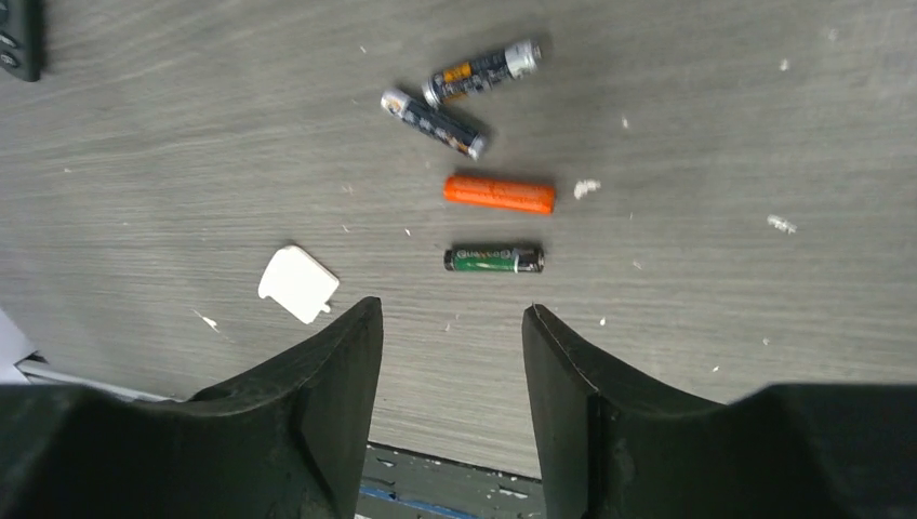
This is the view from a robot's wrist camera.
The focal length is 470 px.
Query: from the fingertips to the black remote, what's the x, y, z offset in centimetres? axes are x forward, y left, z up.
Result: (7.6, 20.7, 12.5)
